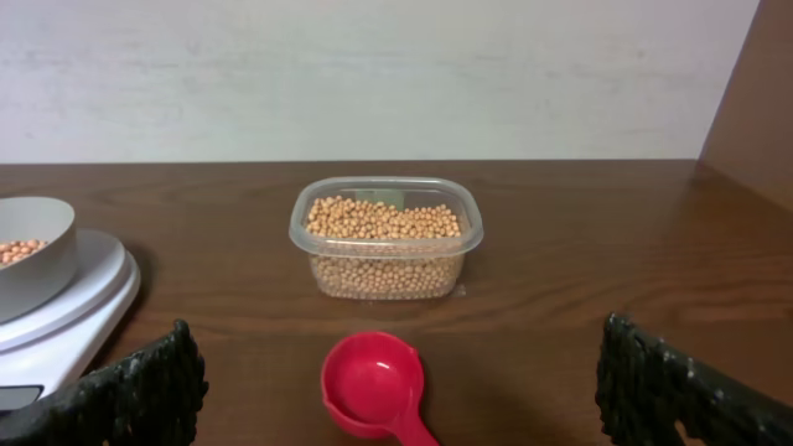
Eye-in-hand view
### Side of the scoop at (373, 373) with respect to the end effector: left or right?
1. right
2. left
2

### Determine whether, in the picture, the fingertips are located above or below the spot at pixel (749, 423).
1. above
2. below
1

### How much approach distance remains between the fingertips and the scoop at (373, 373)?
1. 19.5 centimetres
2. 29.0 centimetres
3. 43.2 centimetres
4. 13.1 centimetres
4

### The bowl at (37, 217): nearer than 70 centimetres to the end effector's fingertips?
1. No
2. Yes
2

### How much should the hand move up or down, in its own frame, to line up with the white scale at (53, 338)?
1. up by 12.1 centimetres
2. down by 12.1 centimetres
2

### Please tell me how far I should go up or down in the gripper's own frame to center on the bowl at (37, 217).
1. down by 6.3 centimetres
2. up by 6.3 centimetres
1

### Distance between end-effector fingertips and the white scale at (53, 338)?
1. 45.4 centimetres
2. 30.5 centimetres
2

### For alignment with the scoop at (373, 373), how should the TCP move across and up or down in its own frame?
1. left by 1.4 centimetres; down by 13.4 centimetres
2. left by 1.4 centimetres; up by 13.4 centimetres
1

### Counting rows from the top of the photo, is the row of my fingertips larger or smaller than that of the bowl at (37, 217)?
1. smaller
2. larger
2

